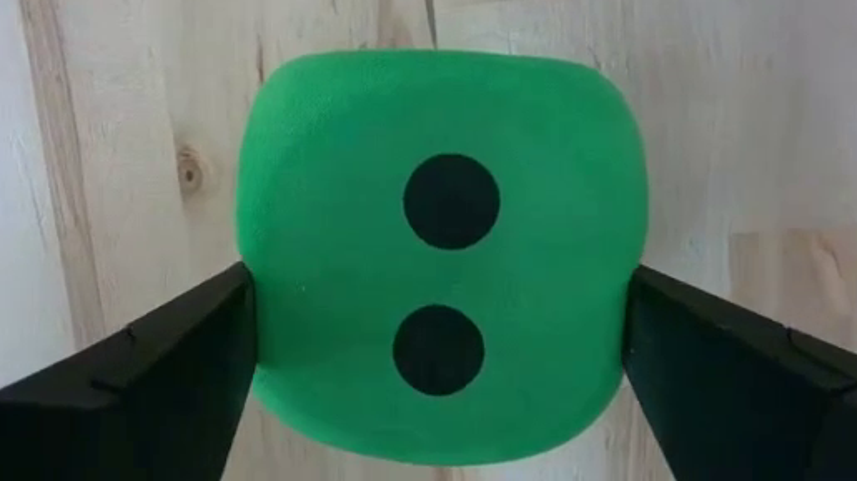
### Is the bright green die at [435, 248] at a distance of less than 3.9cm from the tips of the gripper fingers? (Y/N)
Y

